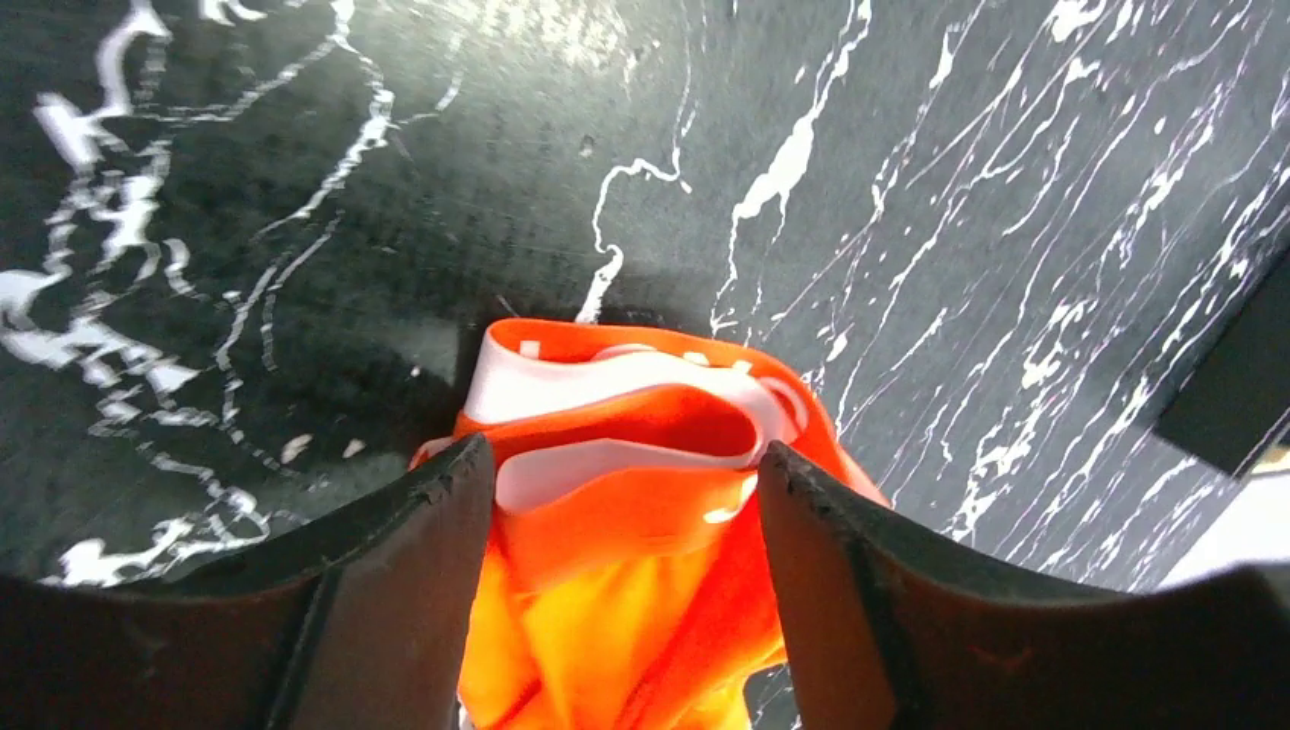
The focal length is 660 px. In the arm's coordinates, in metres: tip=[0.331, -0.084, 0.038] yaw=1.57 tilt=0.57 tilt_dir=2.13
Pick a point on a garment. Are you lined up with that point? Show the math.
Garment: pixel (629, 417)
Going straight down, the gripper lands at: (622, 449)
Offset right in the picture ~ 0.003 m
Offset up in the picture ~ 0.006 m
Picture right, in the arm's axes = (cos(yaw), sin(yaw)) = (cos(1.57), sin(1.57)) = (0.001, 1.000)
Picture up, in the arm's axes = (-sin(yaw), cos(yaw)) = (-1.000, 0.001)
Move = offset right * picture right + offset up * picture up = 0.003 * (0.001, 1.000) + 0.006 * (-1.000, 0.001) = (-0.006, 0.003) m
Goal = tip + move = (0.331, -0.084) + (-0.006, 0.003) = (0.325, -0.081) m
Length of the move = sqrt((-0.006)**2 + 0.003**2) = 0.007 m
Lined up (within 0.02 m)? 0.007 < 0.02, so yes
